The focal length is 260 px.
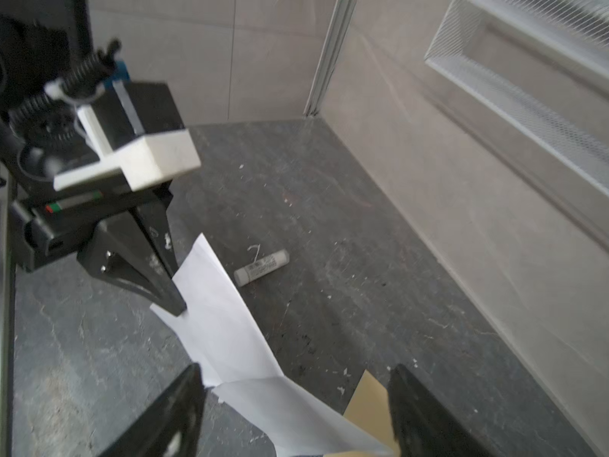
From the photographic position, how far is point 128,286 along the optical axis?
195mm

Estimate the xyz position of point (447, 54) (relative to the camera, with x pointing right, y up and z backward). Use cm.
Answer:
(24.9, 28.5, -45.6)

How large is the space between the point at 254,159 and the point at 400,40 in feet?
1.37

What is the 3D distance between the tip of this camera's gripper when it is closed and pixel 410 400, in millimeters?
39

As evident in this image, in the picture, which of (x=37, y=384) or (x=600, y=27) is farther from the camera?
(x=600, y=27)

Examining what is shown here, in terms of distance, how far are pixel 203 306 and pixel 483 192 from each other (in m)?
0.55

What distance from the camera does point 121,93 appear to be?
118mm

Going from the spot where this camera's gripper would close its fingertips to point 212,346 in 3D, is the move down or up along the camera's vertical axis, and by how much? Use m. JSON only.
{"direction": "down", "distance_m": 0.031}

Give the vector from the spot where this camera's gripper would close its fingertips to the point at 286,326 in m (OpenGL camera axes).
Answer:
(-0.026, -0.093, -0.307)

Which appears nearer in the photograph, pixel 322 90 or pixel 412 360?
pixel 412 360

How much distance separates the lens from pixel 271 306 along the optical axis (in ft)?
1.35

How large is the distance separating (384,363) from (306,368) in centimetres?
13.2

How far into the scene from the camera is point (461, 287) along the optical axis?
57.2cm

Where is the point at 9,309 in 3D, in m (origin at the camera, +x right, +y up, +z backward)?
(-0.372, -0.095, -0.311)

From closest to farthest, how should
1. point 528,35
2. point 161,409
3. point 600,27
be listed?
point 161,409
point 600,27
point 528,35

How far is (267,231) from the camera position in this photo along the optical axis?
1.625 feet

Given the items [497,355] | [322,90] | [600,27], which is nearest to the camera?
[600,27]

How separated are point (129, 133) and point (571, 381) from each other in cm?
71.8

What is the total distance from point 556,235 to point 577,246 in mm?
29

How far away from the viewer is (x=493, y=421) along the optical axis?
41.4 centimetres

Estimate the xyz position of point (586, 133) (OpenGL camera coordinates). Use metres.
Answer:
(0.413, 0.131, -0.388)

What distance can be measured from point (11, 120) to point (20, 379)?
286 millimetres

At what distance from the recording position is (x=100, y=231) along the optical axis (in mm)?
162

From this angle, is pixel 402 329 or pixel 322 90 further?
pixel 322 90

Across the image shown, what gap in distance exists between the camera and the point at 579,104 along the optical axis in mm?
389

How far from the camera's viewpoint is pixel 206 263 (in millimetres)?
154

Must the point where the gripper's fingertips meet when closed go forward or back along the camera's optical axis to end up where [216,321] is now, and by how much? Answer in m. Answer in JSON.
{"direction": "forward", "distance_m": 0.078}
